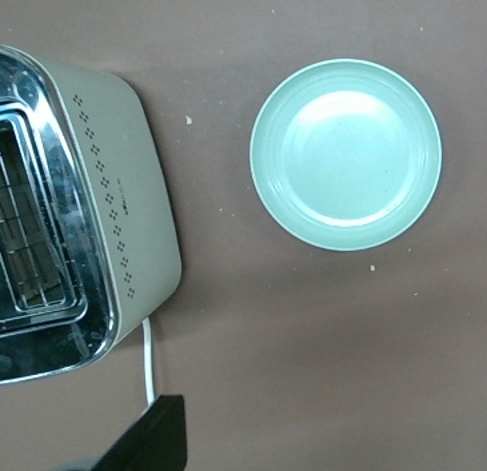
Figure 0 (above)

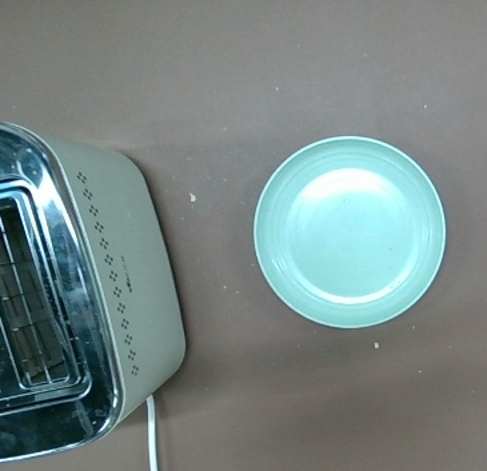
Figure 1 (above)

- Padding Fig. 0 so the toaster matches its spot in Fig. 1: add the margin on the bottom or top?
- Top.
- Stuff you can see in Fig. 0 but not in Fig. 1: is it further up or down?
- Down.
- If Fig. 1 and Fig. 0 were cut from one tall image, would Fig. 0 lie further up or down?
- Down.
